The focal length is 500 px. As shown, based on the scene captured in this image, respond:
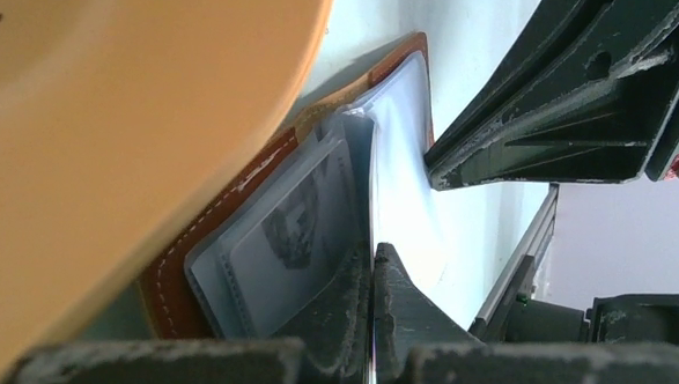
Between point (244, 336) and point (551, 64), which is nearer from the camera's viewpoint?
point (244, 336)

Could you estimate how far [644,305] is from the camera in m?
0.372

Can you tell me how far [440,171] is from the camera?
0.198 m

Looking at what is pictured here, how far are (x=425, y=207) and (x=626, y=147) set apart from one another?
81mm

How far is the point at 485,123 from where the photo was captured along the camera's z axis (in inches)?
7.04

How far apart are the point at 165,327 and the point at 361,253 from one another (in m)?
0.054

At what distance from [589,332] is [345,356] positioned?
0.398m

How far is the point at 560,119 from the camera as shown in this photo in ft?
0.570

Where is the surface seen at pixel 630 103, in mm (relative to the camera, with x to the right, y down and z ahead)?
(103, -31, 168)

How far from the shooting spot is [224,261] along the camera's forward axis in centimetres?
10.7

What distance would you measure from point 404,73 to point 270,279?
0.093 metres

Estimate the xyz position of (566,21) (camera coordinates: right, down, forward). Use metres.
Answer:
(0.074, -0.056, 0.156)

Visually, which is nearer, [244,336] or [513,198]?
[244,336]

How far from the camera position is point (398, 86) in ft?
0.560

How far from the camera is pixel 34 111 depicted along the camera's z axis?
0.075 m

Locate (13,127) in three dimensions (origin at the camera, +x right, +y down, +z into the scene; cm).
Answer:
(-4.6, -0.9, 7.3)

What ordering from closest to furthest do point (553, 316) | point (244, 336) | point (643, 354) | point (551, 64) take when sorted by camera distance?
point (643, 354) → point (244, 336) → point (551, 64) → point (553, 316)

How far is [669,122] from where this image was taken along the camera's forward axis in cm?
15.8

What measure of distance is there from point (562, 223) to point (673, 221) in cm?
14.1

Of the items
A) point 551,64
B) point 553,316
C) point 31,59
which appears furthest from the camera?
point 553,316

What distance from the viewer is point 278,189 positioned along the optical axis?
121mm

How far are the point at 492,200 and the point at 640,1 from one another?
0.762 ft

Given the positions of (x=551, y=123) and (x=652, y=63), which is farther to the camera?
(x=551, y=123)
